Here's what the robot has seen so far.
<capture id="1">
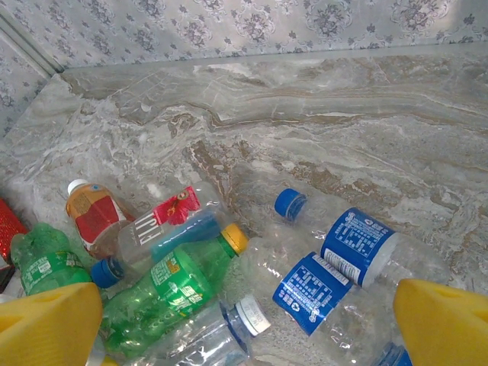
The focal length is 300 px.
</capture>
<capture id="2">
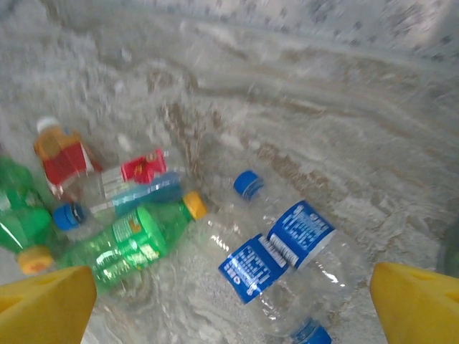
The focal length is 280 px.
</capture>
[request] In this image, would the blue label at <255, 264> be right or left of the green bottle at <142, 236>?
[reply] right
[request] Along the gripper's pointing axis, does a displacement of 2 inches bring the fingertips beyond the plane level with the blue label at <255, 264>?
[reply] Nope.
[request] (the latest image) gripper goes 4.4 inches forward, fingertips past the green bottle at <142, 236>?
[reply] Nope.
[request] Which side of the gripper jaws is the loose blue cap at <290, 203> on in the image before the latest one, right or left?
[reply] right
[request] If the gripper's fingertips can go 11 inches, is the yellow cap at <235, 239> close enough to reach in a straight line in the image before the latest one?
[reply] Yep.
